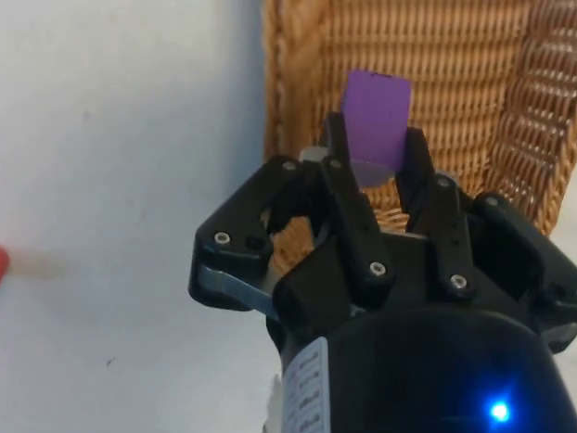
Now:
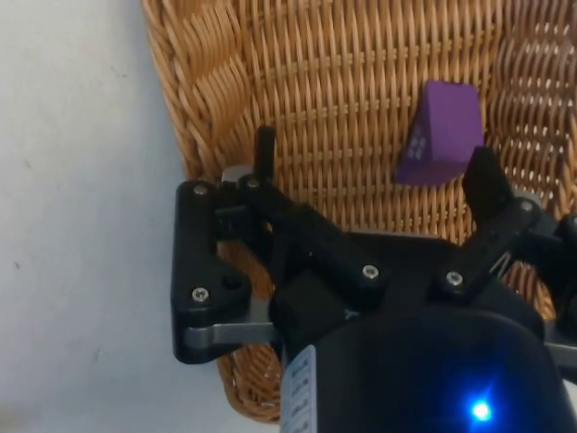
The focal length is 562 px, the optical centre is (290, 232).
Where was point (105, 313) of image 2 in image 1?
[157, 175]
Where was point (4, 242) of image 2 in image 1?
[78, 93]
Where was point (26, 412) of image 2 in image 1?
[74, 262]
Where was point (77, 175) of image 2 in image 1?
[152, 35]
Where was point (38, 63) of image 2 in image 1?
out of view
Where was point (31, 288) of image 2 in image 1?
[95, 142]
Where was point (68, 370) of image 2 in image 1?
[117, 226]
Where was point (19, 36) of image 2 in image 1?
out of view
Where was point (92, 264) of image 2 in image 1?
[153, 125]
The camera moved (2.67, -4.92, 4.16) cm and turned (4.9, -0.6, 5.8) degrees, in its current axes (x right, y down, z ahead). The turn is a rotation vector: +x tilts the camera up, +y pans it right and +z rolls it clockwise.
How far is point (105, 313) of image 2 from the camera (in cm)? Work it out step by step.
In image 1: (157, 175)
Lens distortion: small
Corrected for the turn = (157, 175) rotated by (-4.9, 0.6, -5.8) degrees = (161, 237)
Parallax in y = 237 - 313 = -76 px
Pixels from centre = 237 - 232 = 5 px
Depth = (focal length * move down - pixels from centre * move ahead) / parallax = (562 * (-4.92) - 5 * 4.16) / (-76) = (-2765.04 - 20.8) / (-76) = -2785.84 / (-76) = 36.7 cm
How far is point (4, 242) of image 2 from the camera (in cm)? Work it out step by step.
In image 1: (78, 93)
Lens distortion: small
Corrected for the turn = (78, 93) rotated by (-4.9, 0.6, -5.8) degrees = (78, 165)
Parallax in y = 165 - 242 = -77 px
Pixels from centre = 165 - 232 = -67 px
Depth = (focal length * move down - pixels from centre * move ahead) / parallax = (562 * (-4.92) - (-67) * 4.16) / (-77) = (-2765.04 - (-278.72)) / (-77) = -2486.32 / (-77) = 32.3 cm
